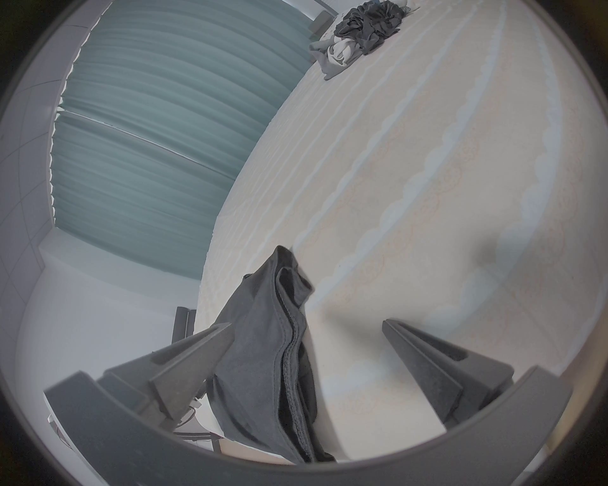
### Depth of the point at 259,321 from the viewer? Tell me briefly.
From the lens, the point at 259,321 is about 7.1 in away.

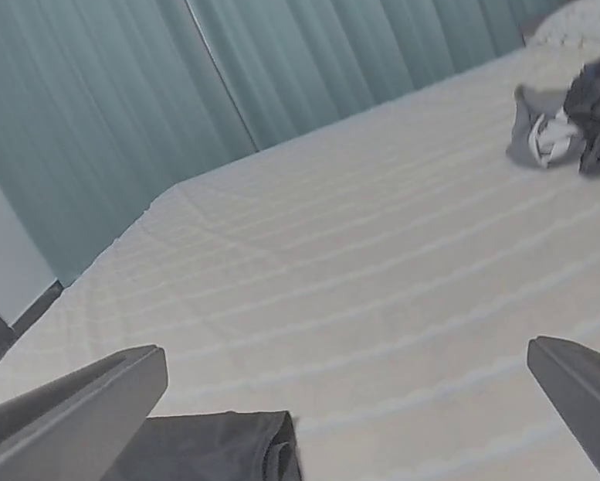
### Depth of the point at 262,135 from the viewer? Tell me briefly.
From the lens, the point at 262,135 is about 72.3 in away.

